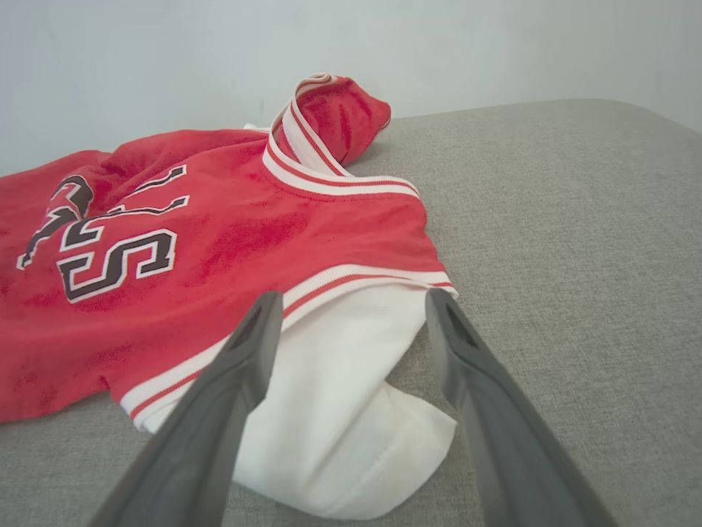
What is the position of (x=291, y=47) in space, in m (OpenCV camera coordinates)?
(-0.085, -0.311, 0.541)

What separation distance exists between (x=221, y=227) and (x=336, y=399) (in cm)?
11.8

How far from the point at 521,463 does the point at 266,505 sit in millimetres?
102

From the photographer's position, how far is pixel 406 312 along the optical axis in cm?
15.0

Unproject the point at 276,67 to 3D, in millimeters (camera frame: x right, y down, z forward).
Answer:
(-110, -289, 555)

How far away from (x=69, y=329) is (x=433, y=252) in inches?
7.01

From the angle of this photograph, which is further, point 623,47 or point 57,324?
point 623,47

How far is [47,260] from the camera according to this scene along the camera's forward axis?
0.639 feet

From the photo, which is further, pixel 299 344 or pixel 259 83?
pixel 259 83

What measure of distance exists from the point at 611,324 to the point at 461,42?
512 mm

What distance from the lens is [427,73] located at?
55.4 centimetres

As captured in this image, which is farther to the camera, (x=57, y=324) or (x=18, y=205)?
(x=18, y=205)

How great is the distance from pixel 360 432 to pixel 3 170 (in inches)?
32.68

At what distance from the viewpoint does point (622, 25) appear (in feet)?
1.665

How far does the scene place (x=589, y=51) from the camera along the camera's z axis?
52.8 centimetres

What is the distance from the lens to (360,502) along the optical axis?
0.114 m

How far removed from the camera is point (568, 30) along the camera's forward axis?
20.29 inches

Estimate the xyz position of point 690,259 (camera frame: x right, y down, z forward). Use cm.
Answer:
(18.1, -0.3, 17.8)

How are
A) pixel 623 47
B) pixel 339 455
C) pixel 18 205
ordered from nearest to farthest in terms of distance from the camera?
pixel 339 455
pixel 18 205
pixel 623 47

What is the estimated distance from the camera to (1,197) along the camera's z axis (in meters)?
0.287

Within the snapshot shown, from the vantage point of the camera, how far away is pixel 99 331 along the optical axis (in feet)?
0.517

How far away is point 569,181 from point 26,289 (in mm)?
341

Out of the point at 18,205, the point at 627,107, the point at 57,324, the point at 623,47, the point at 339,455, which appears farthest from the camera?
the point at 623,47
